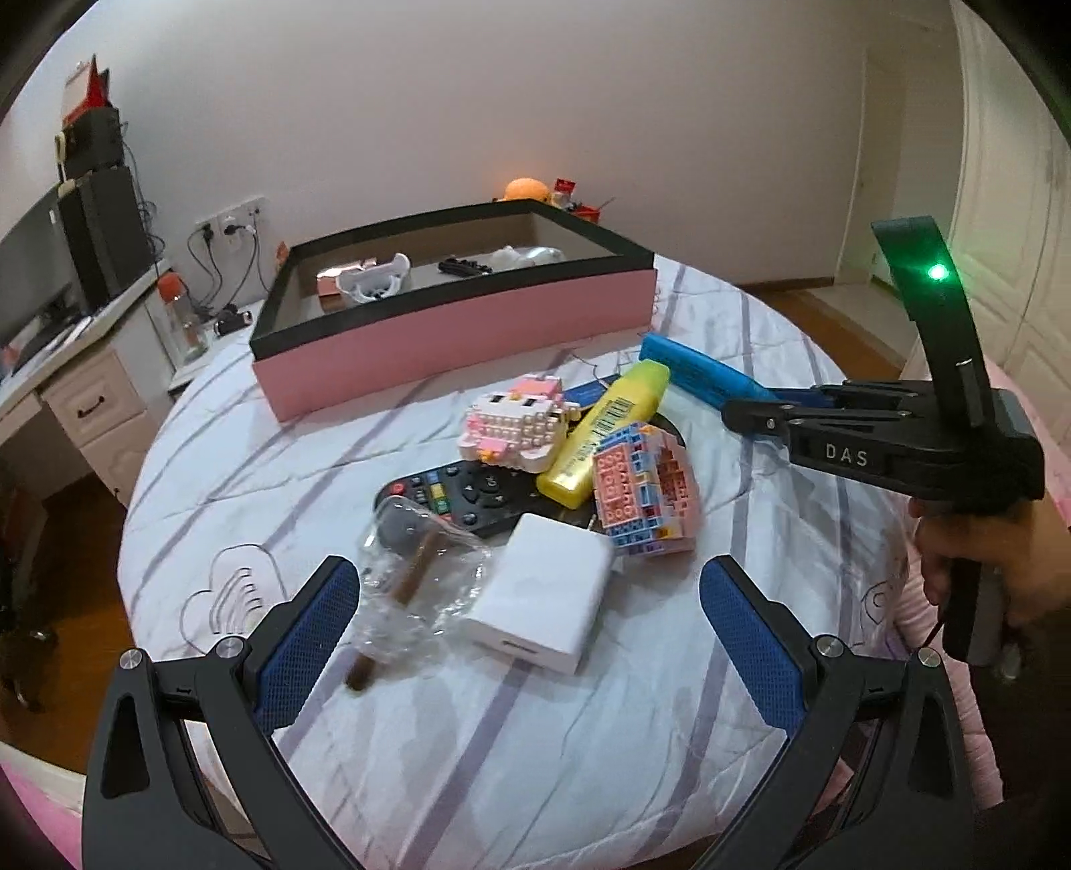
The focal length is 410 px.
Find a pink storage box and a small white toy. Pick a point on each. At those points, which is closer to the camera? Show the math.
Pink storage box: pixel (314, 357), depth ≈ 22.1 cm
Small white toy: pixel (519, 427), depth ≈ 16.8 cm
Compare the depths: 16.8 < 22.1
Closer: small white toy
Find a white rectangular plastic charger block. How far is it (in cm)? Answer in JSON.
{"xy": [537, 605], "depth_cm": 12.5}
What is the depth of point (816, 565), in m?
0.144
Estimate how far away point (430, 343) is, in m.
0.248
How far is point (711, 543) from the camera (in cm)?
16.1
